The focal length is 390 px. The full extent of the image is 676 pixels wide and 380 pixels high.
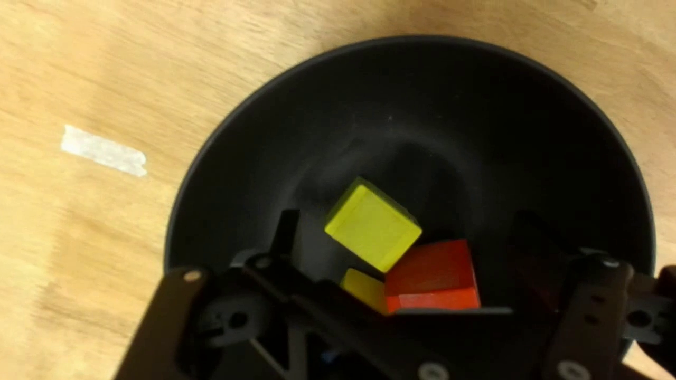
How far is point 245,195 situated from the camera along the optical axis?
0.17 metres

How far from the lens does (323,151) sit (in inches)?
7.27

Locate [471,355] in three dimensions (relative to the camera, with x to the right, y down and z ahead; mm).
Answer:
(28, 35, 82)

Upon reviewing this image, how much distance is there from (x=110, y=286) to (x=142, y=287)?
17 millimetres

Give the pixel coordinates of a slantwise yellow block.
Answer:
(374, 228)

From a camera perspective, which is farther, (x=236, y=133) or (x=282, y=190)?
(x=282, y=190)

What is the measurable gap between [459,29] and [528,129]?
5.8 cm

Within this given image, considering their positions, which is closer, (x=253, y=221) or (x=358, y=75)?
(x=358, y=75)

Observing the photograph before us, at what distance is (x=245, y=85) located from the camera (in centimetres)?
18.2

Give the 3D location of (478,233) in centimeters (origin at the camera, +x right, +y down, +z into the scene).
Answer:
(7.0, 2.1, 19.7)

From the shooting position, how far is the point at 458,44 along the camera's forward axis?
112 millimetres

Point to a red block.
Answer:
[433,274]

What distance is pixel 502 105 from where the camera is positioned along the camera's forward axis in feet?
0.48

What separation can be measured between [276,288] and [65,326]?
0.18 metres

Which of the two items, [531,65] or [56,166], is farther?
[56,166]

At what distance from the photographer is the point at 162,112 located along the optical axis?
0.18 m

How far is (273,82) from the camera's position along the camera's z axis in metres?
0.12

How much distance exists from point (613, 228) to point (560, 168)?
29mm

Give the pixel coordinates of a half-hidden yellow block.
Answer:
(364, 290)

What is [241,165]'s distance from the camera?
154 millimetres
